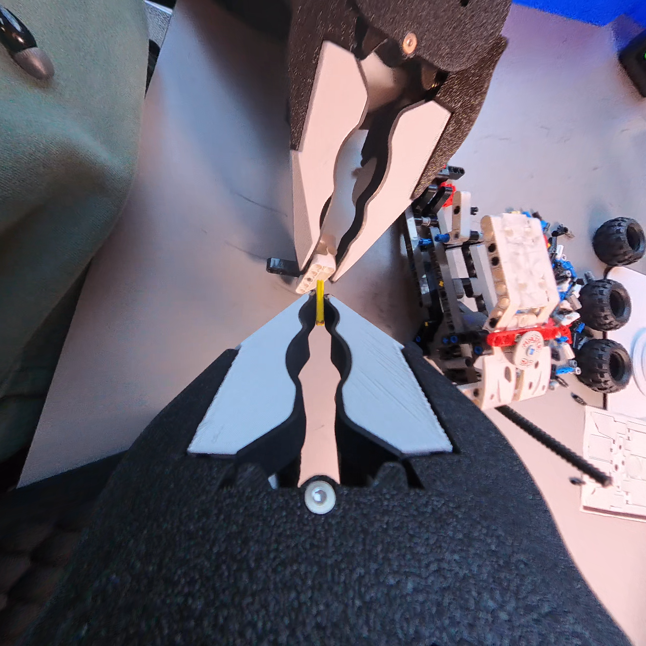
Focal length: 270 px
Is it the case that the white table at 209,175 lies farther from the camera than the black toothed strip at 552,447?
Yes

Which is farther from the spot the photo was taken from, pixel 384,41 or pixel 418,179?
Pixel 418,179.

depth from camera for the thin yellow axle at 319,306
Report lengths in m.
The depth is 0.135 m.

